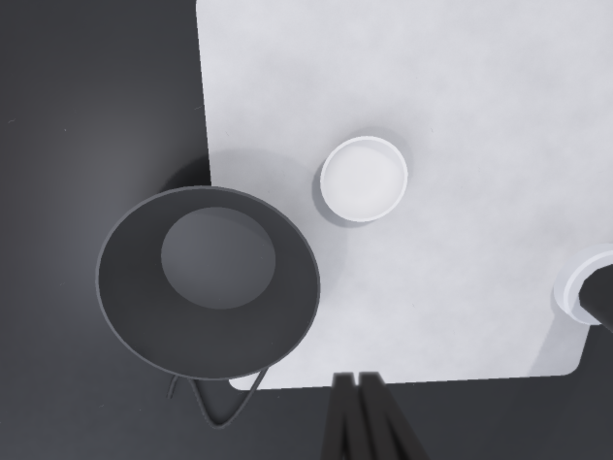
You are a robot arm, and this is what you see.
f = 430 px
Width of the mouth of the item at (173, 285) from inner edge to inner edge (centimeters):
18.6 centimetres
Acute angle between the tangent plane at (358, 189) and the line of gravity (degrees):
90 deg
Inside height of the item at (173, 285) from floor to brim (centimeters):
6.2 centimetres
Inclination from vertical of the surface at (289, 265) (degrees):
33 deg
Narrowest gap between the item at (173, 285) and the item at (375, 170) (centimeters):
4.4 centimetres
